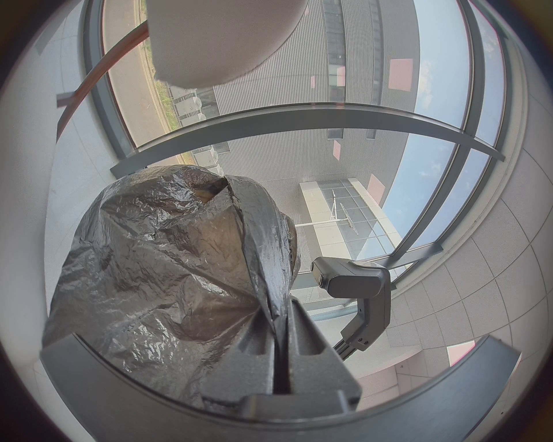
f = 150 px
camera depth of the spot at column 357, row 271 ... 20.0 centimetres
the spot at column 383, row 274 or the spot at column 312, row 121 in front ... The spot at column 383, row 274
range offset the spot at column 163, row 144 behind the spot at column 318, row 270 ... 18.6 centimetres
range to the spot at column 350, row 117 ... 39.2 centimetres
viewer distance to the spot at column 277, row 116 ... 39.4 centimetres
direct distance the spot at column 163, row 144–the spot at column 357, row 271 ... 64.7 centimetres
